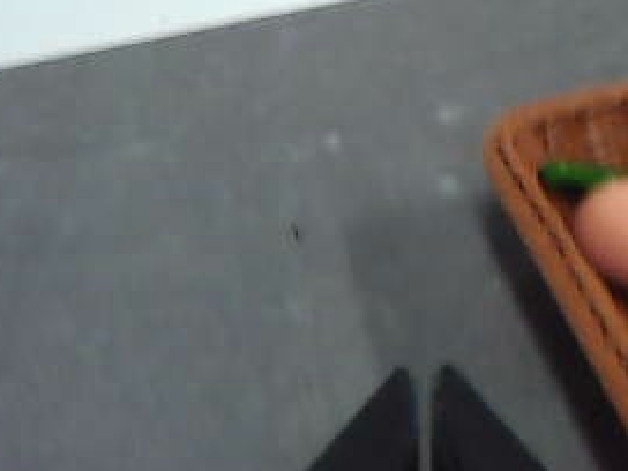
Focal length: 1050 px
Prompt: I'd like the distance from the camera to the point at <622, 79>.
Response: I'd say 0.596 m.

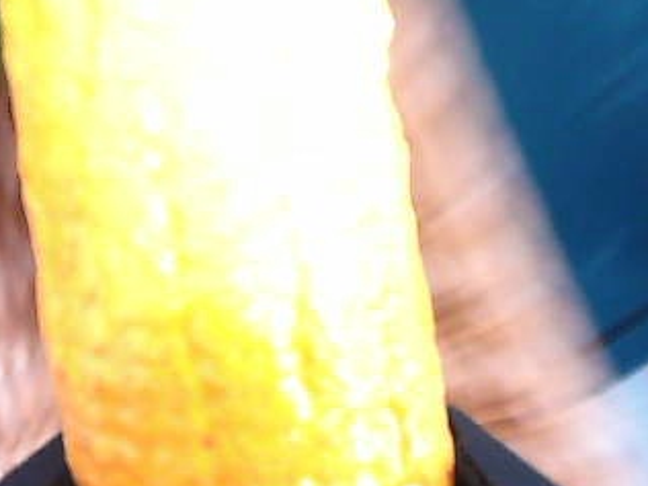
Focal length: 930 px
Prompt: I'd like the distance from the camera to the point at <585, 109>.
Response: I'd say 0.275 m.

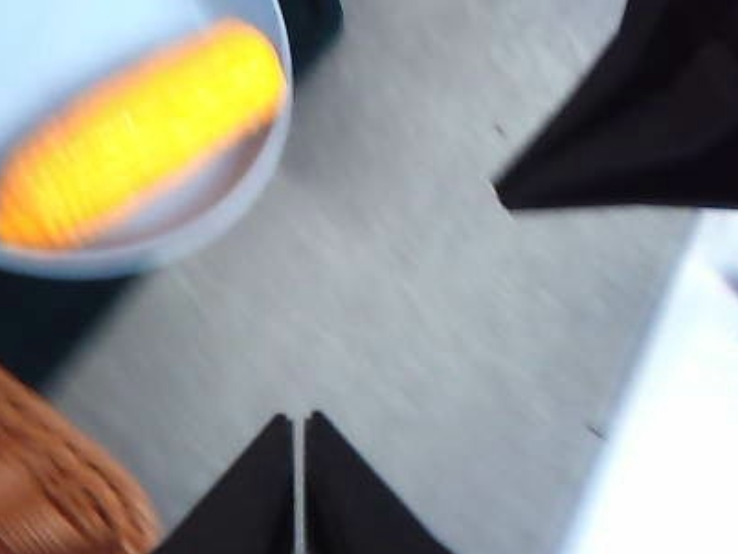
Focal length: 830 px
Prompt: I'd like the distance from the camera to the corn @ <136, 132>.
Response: I'd say 0.322 m.

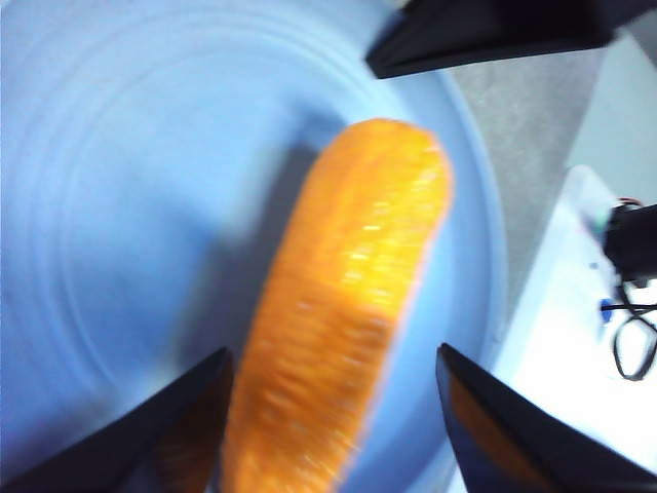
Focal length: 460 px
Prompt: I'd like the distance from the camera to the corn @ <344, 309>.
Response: I'd say 0.172 m.

